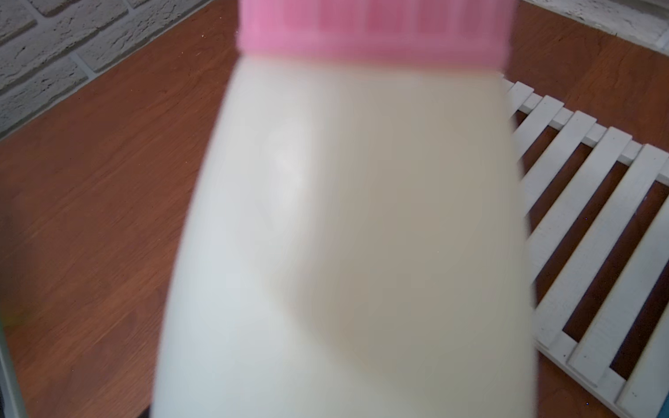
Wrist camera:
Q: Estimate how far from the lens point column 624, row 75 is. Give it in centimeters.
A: Looks like 30.8 centimeters.
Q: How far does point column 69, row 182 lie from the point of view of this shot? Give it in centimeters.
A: Maybe 39.4 centimeters.
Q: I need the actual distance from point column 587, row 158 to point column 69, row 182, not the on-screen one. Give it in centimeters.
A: 59.9 centimeters
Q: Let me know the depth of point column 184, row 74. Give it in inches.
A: About 17.9 inches.
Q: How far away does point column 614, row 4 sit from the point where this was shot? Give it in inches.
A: I'd say 13.5 inches.
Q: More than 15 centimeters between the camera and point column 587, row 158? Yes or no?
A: Yes.
